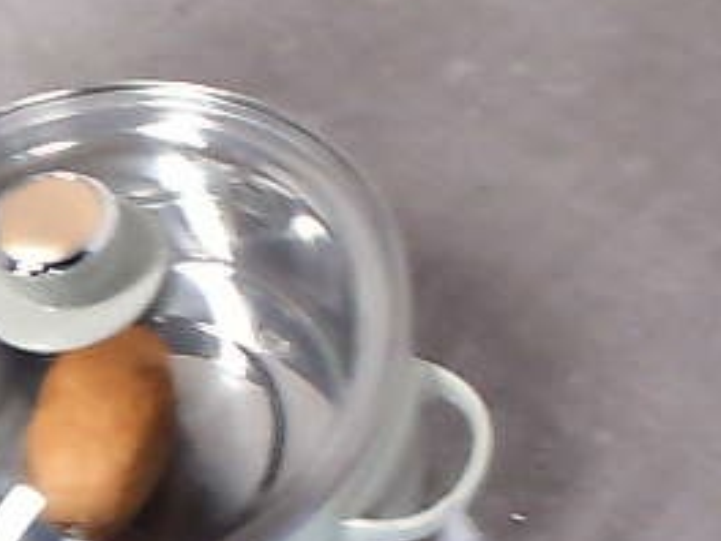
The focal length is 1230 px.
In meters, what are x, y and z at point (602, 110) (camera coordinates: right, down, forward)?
(0.127, -0.084, 0.680)

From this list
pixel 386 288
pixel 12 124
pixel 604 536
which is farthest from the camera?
pixel 604 536

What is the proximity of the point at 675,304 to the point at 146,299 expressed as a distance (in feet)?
0.961

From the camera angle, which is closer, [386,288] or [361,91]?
[386,288]

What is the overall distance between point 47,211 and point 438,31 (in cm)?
37.7

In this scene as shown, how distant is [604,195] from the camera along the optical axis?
644 mm

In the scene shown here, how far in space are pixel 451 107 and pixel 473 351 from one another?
0.160 meters

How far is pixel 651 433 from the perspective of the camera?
1.842 ft

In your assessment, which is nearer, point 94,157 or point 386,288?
point 386,288

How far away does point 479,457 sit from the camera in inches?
16.71

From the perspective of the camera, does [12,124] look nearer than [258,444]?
Yes

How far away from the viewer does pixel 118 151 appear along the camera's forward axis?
50.5 centimetres

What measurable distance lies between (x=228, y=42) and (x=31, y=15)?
0.129 m

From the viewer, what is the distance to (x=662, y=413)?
1.860 feet

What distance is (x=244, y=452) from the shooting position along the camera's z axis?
533mm

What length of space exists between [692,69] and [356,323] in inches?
12.63

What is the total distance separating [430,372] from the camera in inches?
17.47

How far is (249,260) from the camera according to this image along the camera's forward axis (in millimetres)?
523

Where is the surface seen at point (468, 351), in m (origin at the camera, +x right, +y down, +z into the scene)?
(0.051, 0.038, 0.591)

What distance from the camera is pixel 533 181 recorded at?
0.653 meters

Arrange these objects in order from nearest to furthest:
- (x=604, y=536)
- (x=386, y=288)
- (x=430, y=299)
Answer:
1. (x=386, y=288)
2. (x=604, y=536)
3. (x=430, y=299)

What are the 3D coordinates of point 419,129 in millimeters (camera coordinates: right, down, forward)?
(31, -76, 679)

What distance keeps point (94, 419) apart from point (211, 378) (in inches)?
4.36
